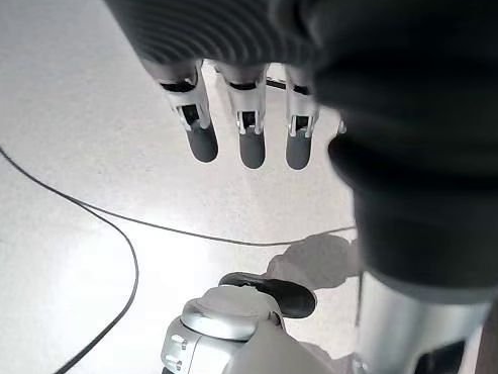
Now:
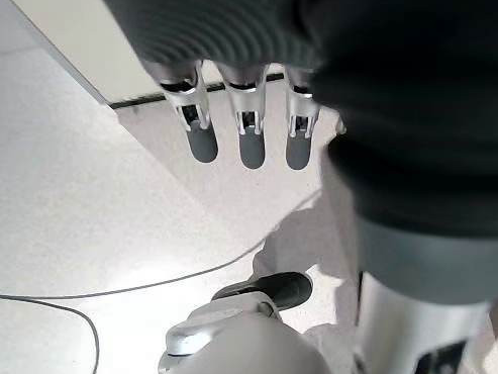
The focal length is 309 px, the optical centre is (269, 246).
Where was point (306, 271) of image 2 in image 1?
[314, 291]
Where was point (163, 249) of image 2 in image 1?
[202, 213]
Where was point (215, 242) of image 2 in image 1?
[249, 227]
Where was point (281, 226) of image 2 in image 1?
[313, 241]
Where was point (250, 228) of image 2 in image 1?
[284, 230]
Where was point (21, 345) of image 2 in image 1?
[46, 240]
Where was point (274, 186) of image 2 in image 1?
[323, 202]
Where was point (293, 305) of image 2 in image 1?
[296, 316]
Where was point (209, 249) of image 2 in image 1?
[241, 231]
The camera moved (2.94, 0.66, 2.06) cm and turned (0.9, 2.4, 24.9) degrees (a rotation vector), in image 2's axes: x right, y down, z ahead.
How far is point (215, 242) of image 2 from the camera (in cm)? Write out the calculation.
Same point in image 1: (249, 227)
Lens distortion: small
With the camera's turn undone = (249, 227) rotated by (-0.9, -2.4, -24.9) degrees = (231, 245)
Parallax in x = 231 - 215 = 16 px
Pixels from centre = 231 - 269 = -38 px
Depth = (focal length · move right - pixels from centre · move ahead) / parallax = (309 · 2.94 - (-38) · 2.06) / 16 = (908.46 - (-78.28)) / 16 = 986.74 / 16 = 61.7 cm
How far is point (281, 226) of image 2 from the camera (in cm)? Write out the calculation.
Same point in image 1: (313, 241)
Lens distortion: small
With the camera's turn undone = (313, 241) rotated by (-0.9, -2.4, -24.9) degrees = (295, 231)
Parallax in x = 295 - 281 = 14 px
Pixels from centre = 295 - 269 = 26 px
Depth = (focal length · move right - pixels from centre · move ahead) / parallax = (309 · 2.94 - 26 · 2.06) / 14 = (908.46 - 53.56) / 14 = 854.9 / 14 = 61.1 cm
